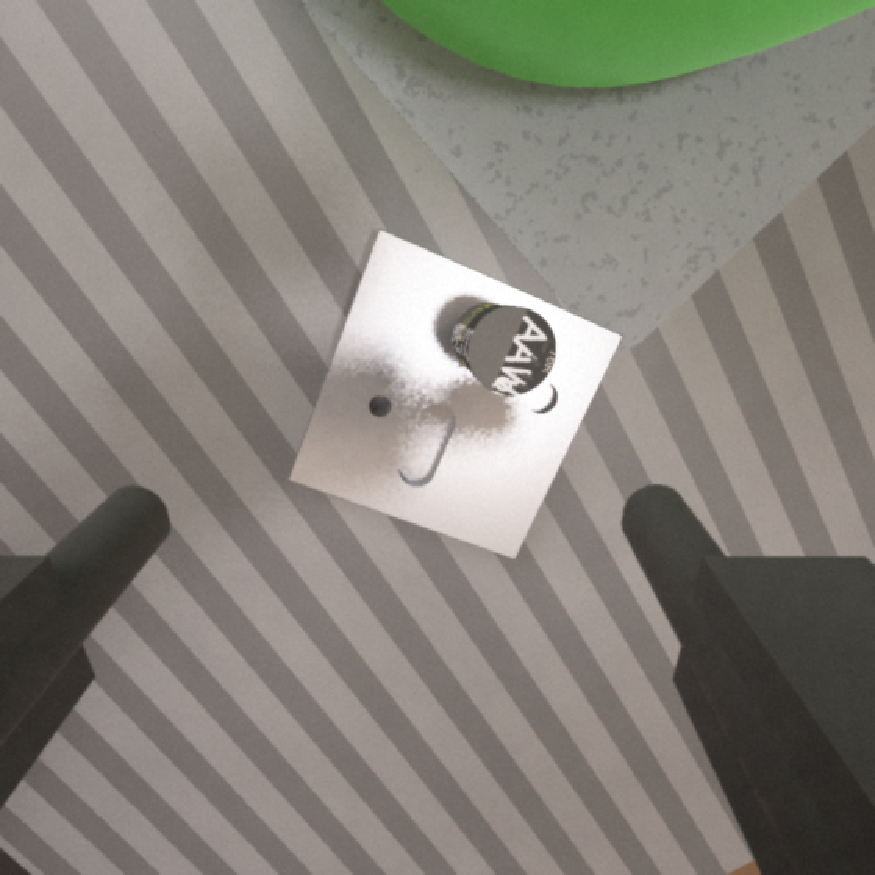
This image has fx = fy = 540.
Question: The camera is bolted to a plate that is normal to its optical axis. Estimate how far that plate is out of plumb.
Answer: 75 deg

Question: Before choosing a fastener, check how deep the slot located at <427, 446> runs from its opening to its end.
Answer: 6 mm

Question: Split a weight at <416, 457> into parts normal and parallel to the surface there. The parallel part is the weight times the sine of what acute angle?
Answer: 0 deg

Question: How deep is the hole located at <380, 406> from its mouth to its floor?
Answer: 12 mm

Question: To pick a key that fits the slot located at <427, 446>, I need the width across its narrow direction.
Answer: 12 mm

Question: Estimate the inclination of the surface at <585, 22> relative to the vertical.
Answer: 7 deg

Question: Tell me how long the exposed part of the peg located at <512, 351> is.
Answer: 40 mm

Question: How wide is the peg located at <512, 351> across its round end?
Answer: 23 mm

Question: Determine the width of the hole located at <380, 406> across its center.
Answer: 7 mm

